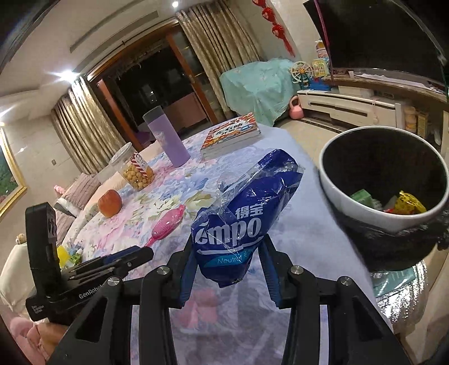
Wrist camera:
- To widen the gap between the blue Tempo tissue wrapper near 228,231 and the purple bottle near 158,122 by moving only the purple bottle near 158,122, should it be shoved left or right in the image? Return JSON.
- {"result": "left"}
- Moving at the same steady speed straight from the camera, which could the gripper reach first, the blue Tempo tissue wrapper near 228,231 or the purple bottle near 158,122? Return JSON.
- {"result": "the blue Tempo tissue wrapper"}
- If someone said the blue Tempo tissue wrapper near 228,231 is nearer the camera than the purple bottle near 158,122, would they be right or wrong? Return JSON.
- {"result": "right"}
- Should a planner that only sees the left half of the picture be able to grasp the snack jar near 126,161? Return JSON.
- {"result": "yes"}
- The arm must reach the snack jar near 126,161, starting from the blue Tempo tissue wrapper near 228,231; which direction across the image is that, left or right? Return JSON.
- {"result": "left"}
